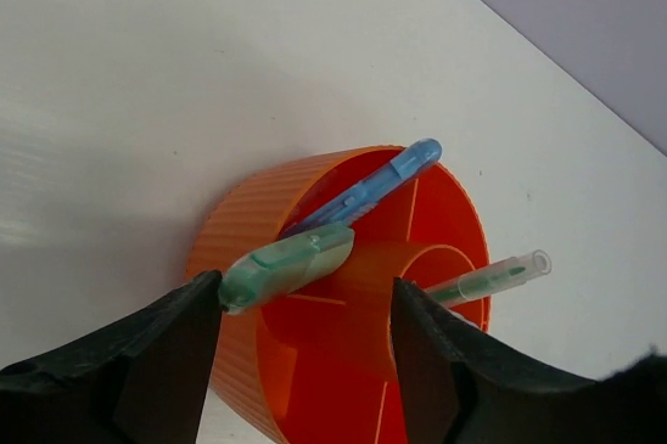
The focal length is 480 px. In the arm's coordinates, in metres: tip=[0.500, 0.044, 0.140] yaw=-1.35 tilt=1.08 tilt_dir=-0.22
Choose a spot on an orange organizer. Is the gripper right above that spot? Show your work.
Orange organizer: pixel (304, 369)
Going straight down, the gripper lands at: (292, 285)
Gap right in the picture ≈ 0.066 m
Gap up in the picture ≈ -0.053 m
Picture right, in the arm's axes = (cos(yaw), sin(yaw)) = (cos(-1.35), sin(-1.35)) = (0.219, -0.976)
Picture up, in the arm's axes = (-sin(yaw), cos(yaw)) = (0.976, 0.219)
Move = gap right · picture right + gap up · picture up = 0.066 · (0.219, -0.976) + (-0.053) · (0.976, 0.219) = (-0.037, -0.076) m
Goal = tip + move = (0.500, 0.044) + (-0.037, -0.076) = (0.463, -0.032) m
Length of the move = √((-0.037)² + (-0.076)²) = 0.085 m
Lined up (within 0.02 m)? 0.085 ≥ 0.02, so no
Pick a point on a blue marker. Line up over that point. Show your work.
Blue marker: pixel (359, 198)
Going straight down, the gripper lands at: (292, 285)
Gap right in the picture ≈ 0.048 m
Gap up in the picture ≈ 0.033 m
Picture right, in the arm's axes = (cos(yaw), sin(yaw)) = (cos(-1.35), sin(-1.35)) = (0.219, -0.976)
Picture up, in the arm's axes = (-sin(yaw), cos(yaw)) = (0.976, 0.219)
Move = gap right · picture right + gap up · picture up = 0.048 · (0.219, -0.976) + 0.033 · (0.976, 0.219) = (0.043, -0.040) m
Goal = tip + move = (0.500, 0.044) + (0.043, -0.040) = (0.543, 0.004) m
Length of the move = √(0.043² + (-0.040)²) = 0.059 m
Lined up before the move (within 0.02 m)? 0.059 ≥ 0.02, so no
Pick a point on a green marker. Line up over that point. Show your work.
Green marker: pixel (508, 274)
Going straight down, the gripper lands at: (292, 285)
Gap right in the picture ≈ 0.054 m
Gap up in the picture ≈ 0.003 m
Picture right, in the arm's axes = (cos(yaw), sin(yaw)) = (cos(-1.35), sin(-1.35)) = (0.219, -0.976)
Picture up, in the arm's axes = (-sin(yaw), cos(yaw)) = (0.976, 0.219)
Move = gap right · picture right + gap up · picture up = 0.054 · (0.219, -0.976) + 0.003 · (0.976, 0.219) = (0.015, -0.052) m
Goal = tip + move = (0.500, 0.044) + (0.015, -0.052) = (0.515, -0.008) m
Length of the move = √(0.015² + (-0.052)²) = 0.054 m
Lined up before the move (within 0.02 m)? 0.054 ≥ 0.02, so no
